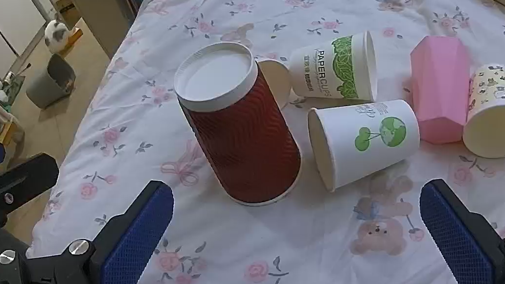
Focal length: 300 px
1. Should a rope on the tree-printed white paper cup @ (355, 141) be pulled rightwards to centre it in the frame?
no
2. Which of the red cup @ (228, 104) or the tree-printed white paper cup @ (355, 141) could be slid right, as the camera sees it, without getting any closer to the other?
the tree-printed white paper cup
